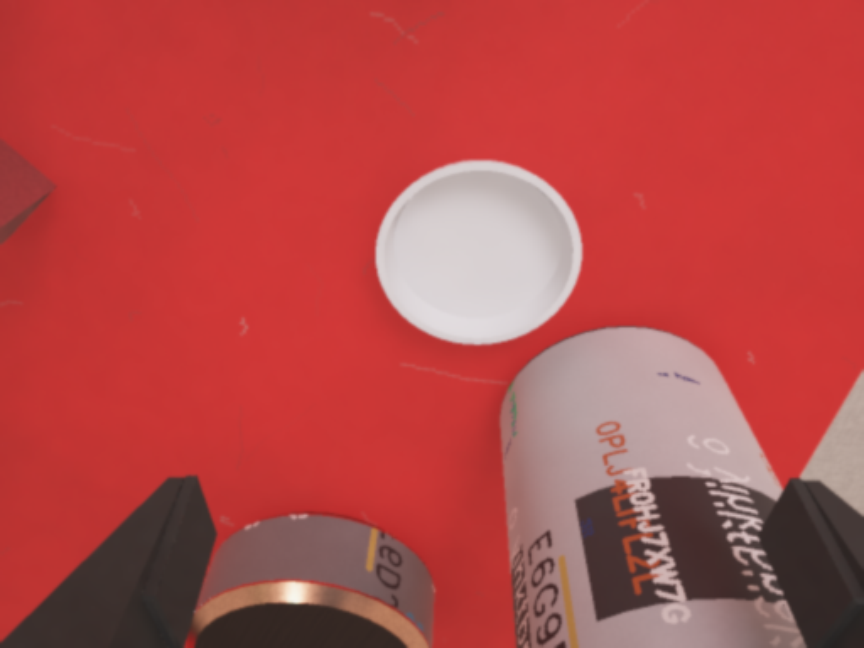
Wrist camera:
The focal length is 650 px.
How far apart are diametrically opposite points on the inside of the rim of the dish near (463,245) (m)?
0.05
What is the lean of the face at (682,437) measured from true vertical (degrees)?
0
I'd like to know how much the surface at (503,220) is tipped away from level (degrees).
0
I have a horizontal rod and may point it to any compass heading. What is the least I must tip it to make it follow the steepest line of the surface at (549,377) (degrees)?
90
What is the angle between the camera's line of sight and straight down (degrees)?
34
